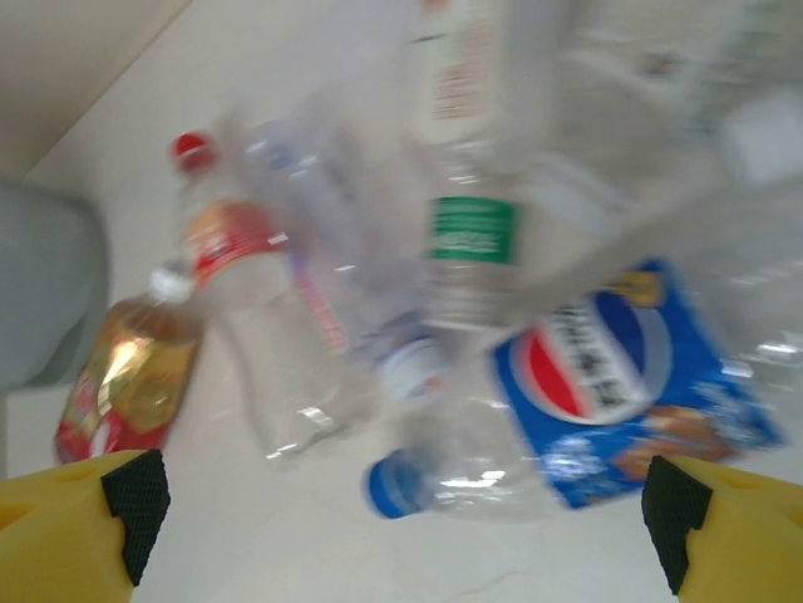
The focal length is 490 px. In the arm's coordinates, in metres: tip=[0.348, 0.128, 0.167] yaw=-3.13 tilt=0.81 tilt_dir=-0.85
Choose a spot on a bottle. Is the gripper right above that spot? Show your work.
Bottle: at (305, 395)
Where the gripper would land: (569, 422)
Error right in the image: about -0.175 m
Error up in the image: about 0.001 m
Image right, in the arm's axes = (cos(yaw), sin(yaw)) = (cos(-3.13), sin(-3.13)) = (-1.000, -0.012)
Image up, in the arm's axes = (-sin(yaw), cos(yaw)) = (0.012, -1.000)
Move = error right * image right + error up * image up = -0.175 * (-1.000, -0.012) + 0.001 * (0.012, -1.000) = (0.175, 0.001) m
Goal = tip + move = (0.348, 0.128) + (0.175, 0.001) = (0.523, 0.129) m
Length of the move = sqrt(0.175^2 + 0.001^2) = 0.175 m
Lined up (within 0.02 m)? 0.175 >= 0.02, so no
